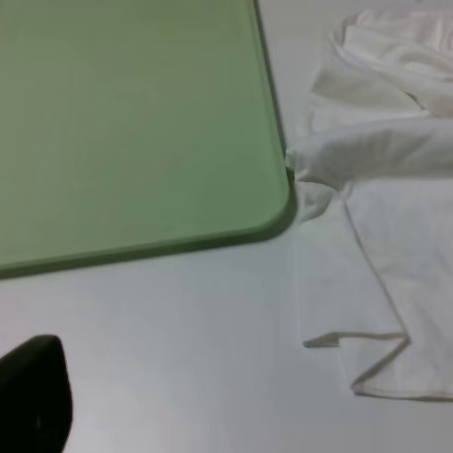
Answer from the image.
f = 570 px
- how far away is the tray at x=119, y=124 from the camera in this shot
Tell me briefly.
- It's roughly 461 mm from the lens.
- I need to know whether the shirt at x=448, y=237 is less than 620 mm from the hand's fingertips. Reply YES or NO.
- YES
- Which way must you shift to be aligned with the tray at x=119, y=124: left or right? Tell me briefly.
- My answer: left.
